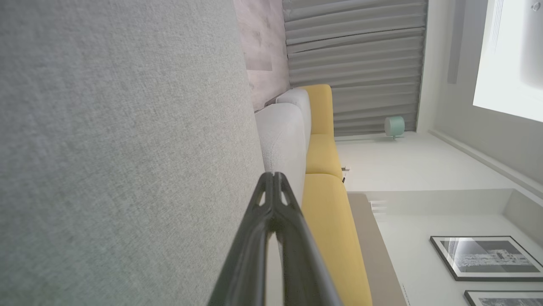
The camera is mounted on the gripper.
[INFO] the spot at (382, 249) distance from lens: 131 cm.
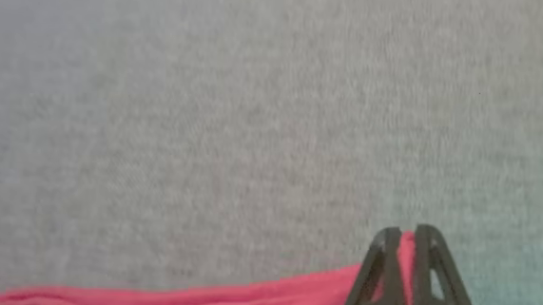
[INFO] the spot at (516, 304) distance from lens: 10 cm.
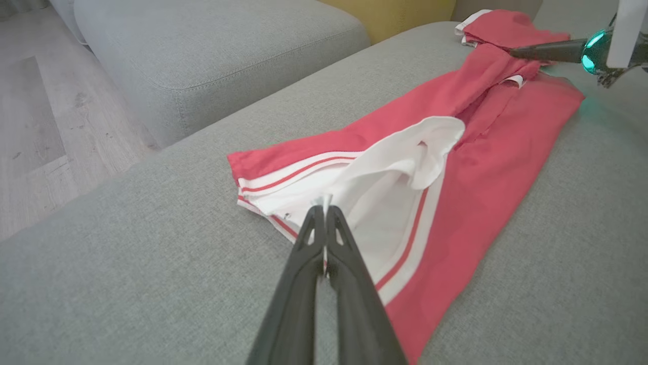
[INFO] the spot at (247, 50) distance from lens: 48 cm.
